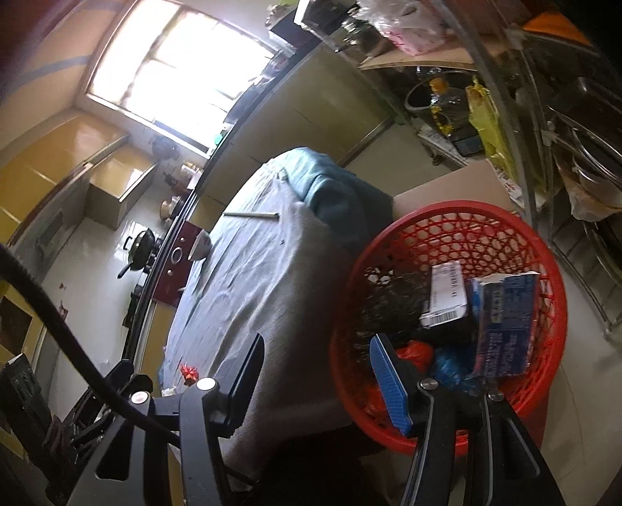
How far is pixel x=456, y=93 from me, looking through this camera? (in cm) 40.9 centimeters
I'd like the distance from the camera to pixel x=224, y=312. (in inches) 16.3 inches
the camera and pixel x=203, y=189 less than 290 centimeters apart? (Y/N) Y
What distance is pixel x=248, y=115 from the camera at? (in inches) 47.1 inches
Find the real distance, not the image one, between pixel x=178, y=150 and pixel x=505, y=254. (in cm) 233.9 centimeters
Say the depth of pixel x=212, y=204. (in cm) 153.2 centimeters
